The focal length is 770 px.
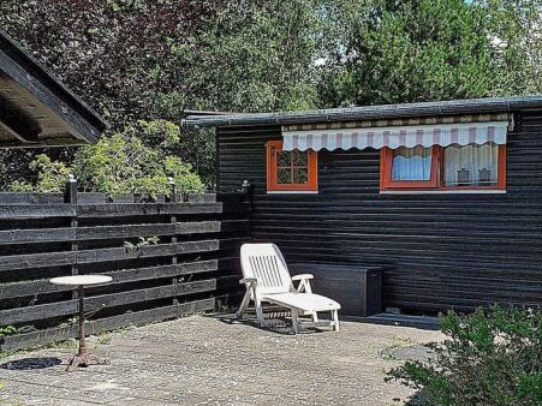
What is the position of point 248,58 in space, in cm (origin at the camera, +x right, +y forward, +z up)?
(-55, 1869, 350)

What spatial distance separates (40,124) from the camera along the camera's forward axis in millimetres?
4209

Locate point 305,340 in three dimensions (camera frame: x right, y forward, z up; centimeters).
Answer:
(36, 811, -144)

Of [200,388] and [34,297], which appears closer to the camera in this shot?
[200,388]

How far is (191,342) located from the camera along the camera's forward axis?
795 centimetres

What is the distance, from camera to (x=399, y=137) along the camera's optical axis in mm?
9513

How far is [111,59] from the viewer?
591 inches

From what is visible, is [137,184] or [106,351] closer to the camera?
[106,351]

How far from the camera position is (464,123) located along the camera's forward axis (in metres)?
9.07

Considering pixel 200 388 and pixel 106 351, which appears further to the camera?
pixel 106 351

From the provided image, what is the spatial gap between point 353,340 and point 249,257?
6.01 ft

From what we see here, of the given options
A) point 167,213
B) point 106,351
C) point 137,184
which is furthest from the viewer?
point 137,184

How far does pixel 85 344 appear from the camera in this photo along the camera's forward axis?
7819mm

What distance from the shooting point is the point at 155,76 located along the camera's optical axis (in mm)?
17239

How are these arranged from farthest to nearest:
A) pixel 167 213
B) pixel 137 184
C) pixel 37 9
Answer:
pixel 37 9
pixel 137 184
pixel 167 213

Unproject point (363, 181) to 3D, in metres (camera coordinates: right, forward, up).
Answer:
(1.21, 10.14, 0.28)

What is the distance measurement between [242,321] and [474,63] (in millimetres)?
12643

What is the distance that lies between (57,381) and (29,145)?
2.65 m

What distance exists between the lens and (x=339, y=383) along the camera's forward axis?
20.5ft

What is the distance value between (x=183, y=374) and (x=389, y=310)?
409 cm

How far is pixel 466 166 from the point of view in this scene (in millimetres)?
9493

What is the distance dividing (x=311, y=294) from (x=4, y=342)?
3356 mm

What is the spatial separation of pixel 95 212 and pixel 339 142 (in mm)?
3351
